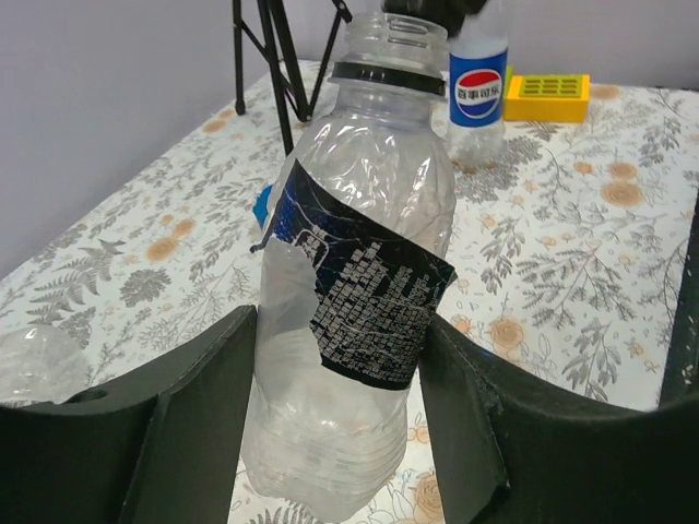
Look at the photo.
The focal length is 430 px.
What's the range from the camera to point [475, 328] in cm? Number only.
37.7

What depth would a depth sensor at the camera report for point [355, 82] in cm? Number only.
10.3

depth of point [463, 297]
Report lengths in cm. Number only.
40.1

